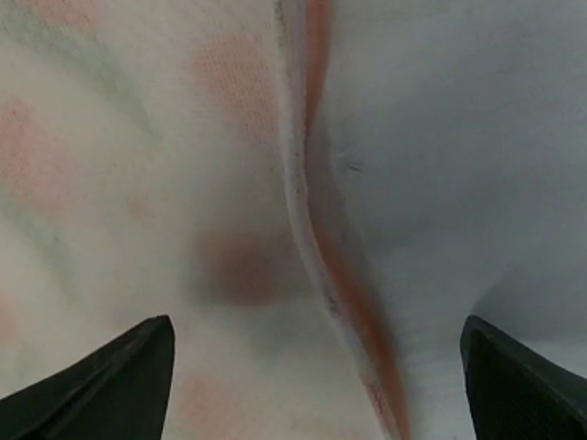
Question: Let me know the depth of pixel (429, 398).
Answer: 15.9 cm

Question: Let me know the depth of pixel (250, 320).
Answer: 15.7 cm

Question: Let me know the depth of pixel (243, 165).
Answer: 13.7 cm

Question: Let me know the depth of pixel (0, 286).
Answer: 16.8 cm

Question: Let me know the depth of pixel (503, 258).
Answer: 13.5 cm

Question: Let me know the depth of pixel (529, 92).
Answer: 11.6 cm

